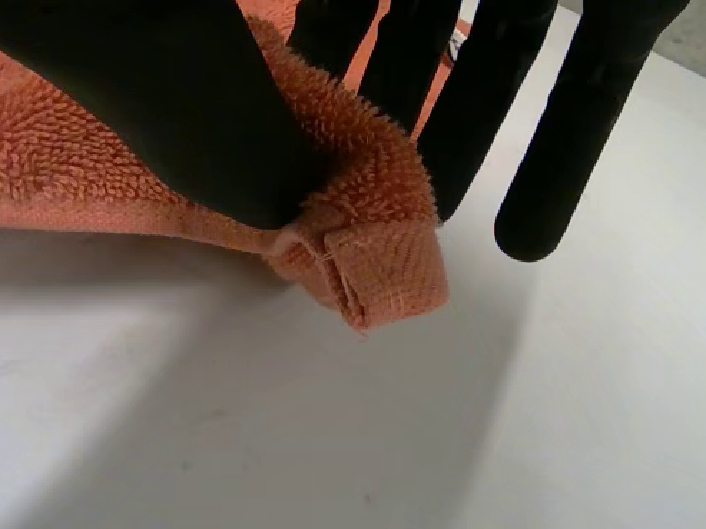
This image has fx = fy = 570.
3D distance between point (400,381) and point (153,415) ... 0.06m.
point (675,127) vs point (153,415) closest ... Point (153,415).
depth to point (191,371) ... 0.14m.
